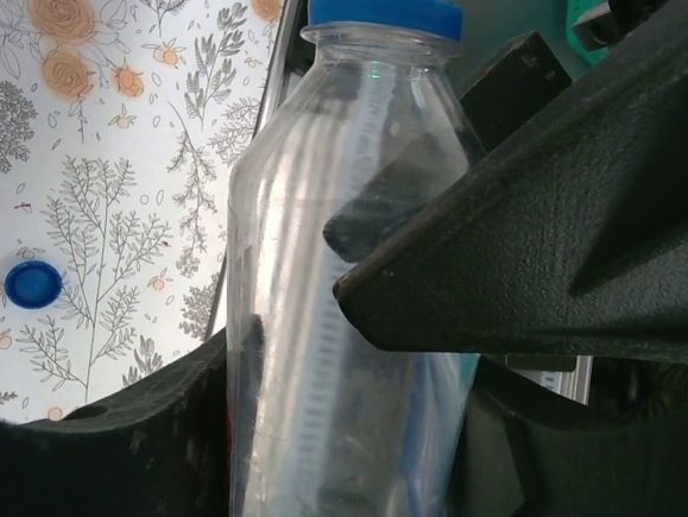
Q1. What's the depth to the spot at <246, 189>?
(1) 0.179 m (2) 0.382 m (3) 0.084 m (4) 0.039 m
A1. (3) 0.084 m

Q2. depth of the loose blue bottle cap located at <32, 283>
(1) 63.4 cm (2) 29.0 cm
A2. (2) 29.0 cm

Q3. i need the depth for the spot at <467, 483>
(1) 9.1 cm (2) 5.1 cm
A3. (1) 9.1 cm

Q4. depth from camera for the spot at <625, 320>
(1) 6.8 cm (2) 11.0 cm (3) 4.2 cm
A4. (1) 6.8 cm

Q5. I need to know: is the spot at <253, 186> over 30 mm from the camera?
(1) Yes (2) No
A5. (1) Yes

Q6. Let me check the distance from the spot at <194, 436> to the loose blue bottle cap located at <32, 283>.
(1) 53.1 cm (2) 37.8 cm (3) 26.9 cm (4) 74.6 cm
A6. (3) 26.9 cm

